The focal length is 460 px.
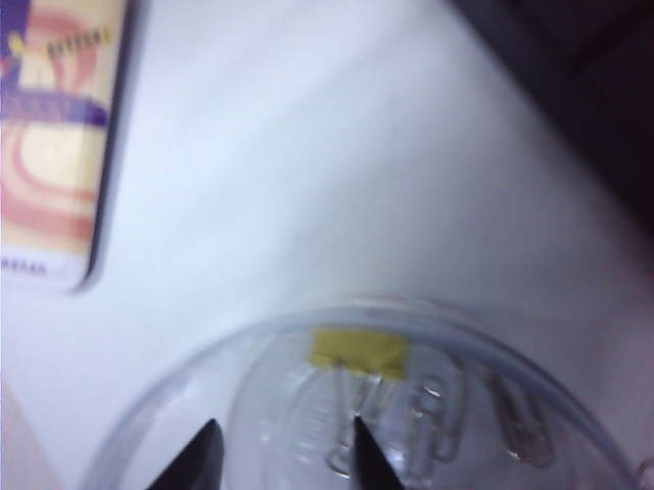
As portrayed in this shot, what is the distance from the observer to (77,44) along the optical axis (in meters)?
0.156

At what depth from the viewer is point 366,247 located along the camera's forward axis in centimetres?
13.7

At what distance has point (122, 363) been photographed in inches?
5.94

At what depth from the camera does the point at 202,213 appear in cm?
14.8

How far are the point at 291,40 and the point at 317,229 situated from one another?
61 millimetres

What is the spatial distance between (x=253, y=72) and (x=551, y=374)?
12.4cm

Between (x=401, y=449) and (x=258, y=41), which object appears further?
(x=258, y=41)

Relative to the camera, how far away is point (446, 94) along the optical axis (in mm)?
136

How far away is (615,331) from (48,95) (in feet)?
0.614

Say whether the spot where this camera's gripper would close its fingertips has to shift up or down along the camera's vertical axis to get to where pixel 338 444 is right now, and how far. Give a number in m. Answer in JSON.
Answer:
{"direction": "down", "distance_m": 0.020}

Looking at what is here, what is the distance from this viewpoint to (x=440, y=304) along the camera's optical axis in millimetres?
131

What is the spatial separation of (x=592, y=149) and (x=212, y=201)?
4.27 inches

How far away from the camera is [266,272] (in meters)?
0.143

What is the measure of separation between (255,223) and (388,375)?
2.38 inches

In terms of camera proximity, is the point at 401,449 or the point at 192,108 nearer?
the point at 401,449

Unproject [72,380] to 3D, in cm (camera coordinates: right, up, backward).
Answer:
(-8.6, -4.5, -15.4)

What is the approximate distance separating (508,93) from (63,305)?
0.155 metres

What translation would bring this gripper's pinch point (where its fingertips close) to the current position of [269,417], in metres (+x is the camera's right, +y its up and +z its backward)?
(-0.010, -0.015, -0.043)

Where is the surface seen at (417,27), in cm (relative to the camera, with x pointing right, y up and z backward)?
(2.5, 6.5, -13.9)

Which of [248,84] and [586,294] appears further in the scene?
[248,84]

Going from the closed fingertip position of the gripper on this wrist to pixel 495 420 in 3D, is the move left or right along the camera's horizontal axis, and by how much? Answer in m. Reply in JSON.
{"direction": "right", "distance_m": 0.052}

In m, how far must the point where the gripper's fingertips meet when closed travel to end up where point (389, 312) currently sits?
0.048

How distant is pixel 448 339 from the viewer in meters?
0.128

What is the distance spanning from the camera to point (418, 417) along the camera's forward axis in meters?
0.128

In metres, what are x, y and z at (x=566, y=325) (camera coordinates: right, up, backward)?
(0.062, -0.022, -0.124)
